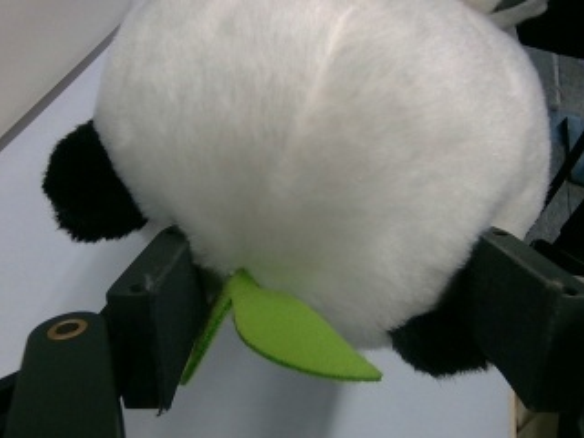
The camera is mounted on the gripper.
What's the camera's distance to the green felt leaf @ (292, 333)? Roughly is fine. Roughly 7 cm.
the camera and pixel (371, 322) less than 3 cm apart? (yes/no) no
Which is further off, pixel (437, 396) or pixel (210, 95)? Pixel (437, 396) is deeper.
Need depth of pixel (57, 365) from the camera. Roughly is fine. Pixel (57, 365) sits about 5 cm away.
Okay, pixel (50, 311) versus pixel (506, 132): which one's closer to the camera? Pixel (506, 132) is closer.
